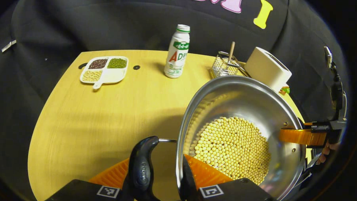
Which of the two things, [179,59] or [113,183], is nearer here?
[113,183]

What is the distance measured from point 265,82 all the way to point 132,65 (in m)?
0.58

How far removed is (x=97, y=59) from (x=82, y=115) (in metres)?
0.28

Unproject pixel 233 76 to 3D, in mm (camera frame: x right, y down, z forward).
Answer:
(99, -46, 206)

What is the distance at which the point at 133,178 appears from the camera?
0.08m

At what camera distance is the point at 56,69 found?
1.478 feet

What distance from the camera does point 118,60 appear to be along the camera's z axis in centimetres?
42.1

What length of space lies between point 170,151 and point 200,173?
0.576 ft

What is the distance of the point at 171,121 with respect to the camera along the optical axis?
31.7 centimetres

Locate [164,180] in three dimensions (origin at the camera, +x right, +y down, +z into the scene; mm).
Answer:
(-21, 187, 212)

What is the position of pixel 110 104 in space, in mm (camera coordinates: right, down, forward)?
(-182, 14, 308)

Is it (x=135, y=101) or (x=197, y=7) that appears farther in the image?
(x=197, y=7)

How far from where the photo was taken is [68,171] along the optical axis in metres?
0.15

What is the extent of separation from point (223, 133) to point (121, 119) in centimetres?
23.7

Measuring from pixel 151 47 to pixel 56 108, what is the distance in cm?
52.6

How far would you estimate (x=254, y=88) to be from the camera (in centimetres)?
22.3

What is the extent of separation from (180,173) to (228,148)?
143 millimetres

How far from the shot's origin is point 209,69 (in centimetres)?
53.9

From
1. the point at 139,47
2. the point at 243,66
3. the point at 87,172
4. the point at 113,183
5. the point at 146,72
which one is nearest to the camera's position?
the point at 113,183

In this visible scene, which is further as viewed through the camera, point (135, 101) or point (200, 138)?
point (135, 101)

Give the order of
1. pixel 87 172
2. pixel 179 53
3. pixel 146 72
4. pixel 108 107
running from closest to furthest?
pixel 87 172 < pixel 108 107 < pixel 179 53 < pixel 146 72

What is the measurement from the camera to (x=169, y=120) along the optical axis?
1.041 ft

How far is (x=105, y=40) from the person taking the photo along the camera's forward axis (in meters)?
0.46
